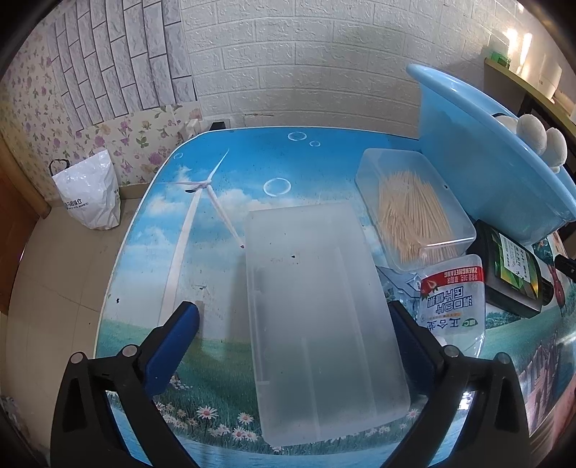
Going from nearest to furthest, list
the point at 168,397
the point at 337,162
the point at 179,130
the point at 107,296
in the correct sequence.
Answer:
1. the point at 168,397
2. the point at 107,296
3. the point at 337,162
4. the point at 179,130

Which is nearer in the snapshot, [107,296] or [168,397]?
[168,397]

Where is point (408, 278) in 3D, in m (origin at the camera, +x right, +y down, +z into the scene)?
(0.076, 0.024, 0.124)

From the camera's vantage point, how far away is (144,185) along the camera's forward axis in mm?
857

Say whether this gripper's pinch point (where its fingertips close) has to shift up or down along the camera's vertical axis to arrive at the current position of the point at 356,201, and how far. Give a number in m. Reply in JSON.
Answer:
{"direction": "up", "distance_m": 0.063}

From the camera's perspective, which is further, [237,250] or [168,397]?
[237,250]

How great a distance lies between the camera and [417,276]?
12.5 centimetres

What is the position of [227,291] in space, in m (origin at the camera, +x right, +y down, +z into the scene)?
(-0.036, 0.030, 0.122)

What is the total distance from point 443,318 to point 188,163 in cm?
23.6

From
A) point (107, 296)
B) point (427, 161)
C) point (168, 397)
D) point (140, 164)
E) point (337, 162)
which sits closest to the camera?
point (168, 397)

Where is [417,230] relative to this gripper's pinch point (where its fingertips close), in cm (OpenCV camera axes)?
(8.8, -4.1, 0.3)

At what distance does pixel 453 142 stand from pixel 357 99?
1.771 ft

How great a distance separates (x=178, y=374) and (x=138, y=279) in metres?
0.071

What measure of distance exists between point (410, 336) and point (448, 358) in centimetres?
2.2

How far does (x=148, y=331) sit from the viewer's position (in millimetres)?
105

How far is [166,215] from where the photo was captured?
156 mm

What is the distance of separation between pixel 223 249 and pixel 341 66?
0.602 metres

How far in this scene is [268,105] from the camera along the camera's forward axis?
580 mm

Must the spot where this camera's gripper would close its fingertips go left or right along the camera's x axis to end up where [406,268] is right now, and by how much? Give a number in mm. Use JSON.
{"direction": "right", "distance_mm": 75}

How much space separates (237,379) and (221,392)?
1.1 centimetres

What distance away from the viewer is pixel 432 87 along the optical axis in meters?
0.101

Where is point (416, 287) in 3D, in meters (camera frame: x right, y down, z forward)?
(0.080, 0.030, 0.121)

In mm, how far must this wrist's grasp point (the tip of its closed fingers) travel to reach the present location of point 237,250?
43

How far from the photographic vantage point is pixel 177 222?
152 mm

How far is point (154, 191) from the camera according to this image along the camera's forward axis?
17.3 cm

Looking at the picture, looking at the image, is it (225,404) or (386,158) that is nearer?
(225,404)

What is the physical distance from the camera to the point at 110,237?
802 millimetres
